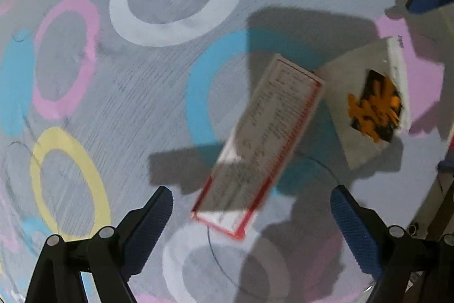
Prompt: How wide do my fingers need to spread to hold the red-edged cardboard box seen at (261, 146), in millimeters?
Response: Best guess: 32 millimeters.

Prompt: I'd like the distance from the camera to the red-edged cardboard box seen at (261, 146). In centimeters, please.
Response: Depth: 10.8 centimeters.

